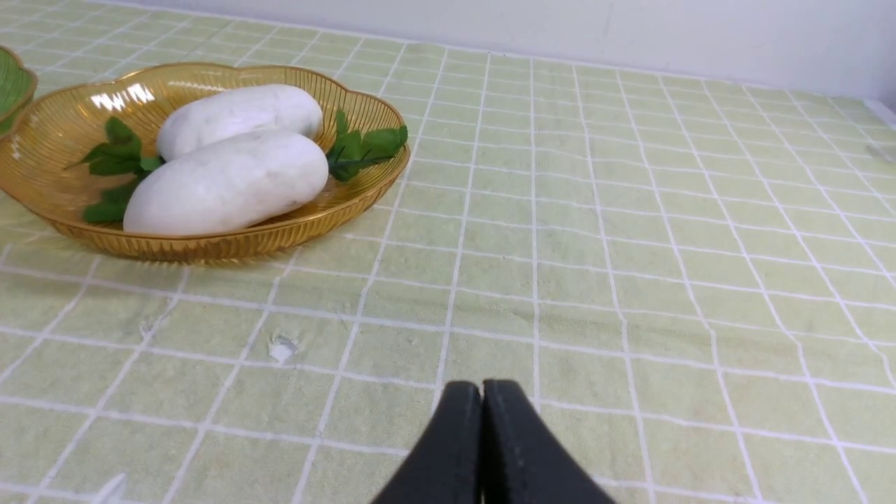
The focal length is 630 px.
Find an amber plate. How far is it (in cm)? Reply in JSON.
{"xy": [57, 128], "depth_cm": 42.9}
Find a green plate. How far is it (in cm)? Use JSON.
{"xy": [17, 78], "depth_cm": 46.5}
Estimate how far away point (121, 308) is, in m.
0.334
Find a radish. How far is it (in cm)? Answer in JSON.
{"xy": [241, 110], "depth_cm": 42.5}
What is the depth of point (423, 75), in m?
0.660
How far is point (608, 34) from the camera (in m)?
0.720
